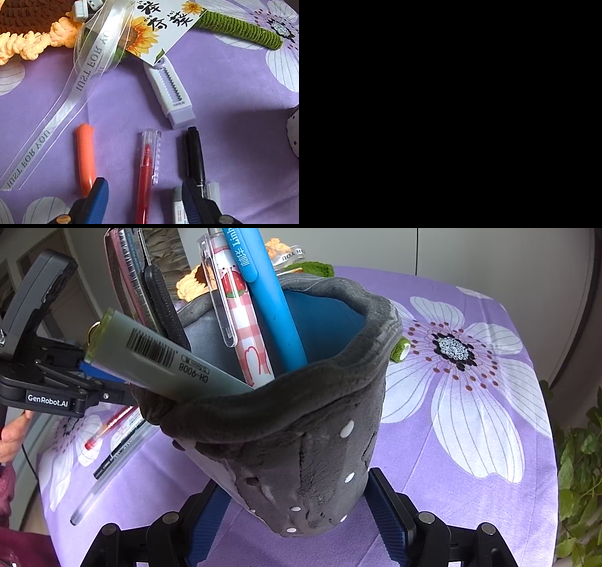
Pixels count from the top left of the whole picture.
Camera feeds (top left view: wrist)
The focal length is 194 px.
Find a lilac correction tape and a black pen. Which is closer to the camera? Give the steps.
Lilac correction tape: pixel (172, 94), depth ≈ 16.0 cm
Black pen: pixel (196, 167), depth ≈ 14.0 cm
Comparison: 14.0 < 16.0
Answer: black pen
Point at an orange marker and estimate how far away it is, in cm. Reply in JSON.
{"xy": [84, 159], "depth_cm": 14.6}
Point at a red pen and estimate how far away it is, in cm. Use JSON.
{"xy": [142, 212], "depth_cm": 13.4}
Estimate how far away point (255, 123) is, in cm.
16.2
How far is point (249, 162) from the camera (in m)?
0.149
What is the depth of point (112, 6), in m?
0.144
